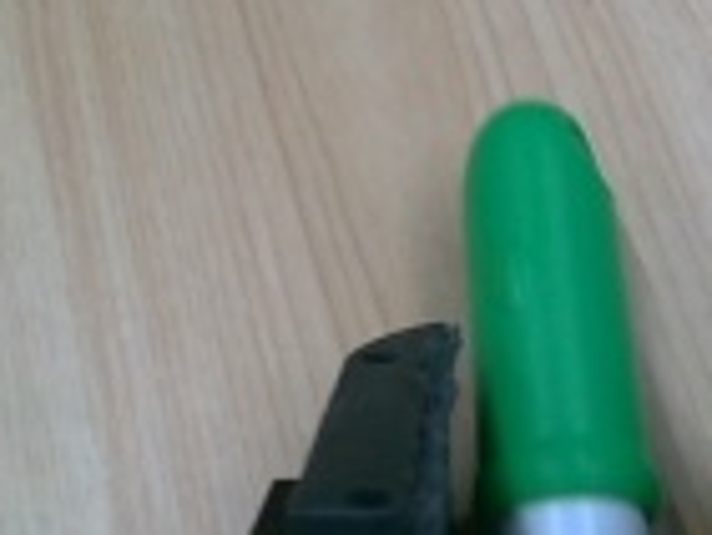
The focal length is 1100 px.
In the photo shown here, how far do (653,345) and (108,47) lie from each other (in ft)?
0.264

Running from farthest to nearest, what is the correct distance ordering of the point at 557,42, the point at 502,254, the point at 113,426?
the point at 557,42, the point at 113,426, the point at 502,254

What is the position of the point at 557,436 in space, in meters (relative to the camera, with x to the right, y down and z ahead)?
(0.018, 0.015, 0.096)

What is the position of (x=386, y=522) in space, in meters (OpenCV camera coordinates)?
(0.002, 0.015, 0.066)

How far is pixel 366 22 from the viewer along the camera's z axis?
0.147 m

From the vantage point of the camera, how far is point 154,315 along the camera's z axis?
127mm

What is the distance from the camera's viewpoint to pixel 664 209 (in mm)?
126

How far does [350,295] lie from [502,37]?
4.2 centimetres

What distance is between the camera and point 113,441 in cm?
11.9

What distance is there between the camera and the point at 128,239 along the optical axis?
0.133 meters

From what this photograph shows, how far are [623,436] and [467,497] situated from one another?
15 millimetres

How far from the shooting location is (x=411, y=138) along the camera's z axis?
136 mm

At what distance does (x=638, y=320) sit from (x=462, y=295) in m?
0.020

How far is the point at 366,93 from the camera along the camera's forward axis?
140mm

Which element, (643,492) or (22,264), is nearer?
(643,492)

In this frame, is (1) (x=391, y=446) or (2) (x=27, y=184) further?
(2) (x=27, y=184)

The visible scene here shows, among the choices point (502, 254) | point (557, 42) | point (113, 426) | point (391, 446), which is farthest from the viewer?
point (557, 42)

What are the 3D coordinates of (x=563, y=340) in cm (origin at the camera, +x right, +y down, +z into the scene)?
(1.8, 0.6, 9.5)

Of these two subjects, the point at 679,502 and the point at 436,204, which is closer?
the point at 679,502

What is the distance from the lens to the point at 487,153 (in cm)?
10.6

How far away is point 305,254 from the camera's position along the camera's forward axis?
0.129m
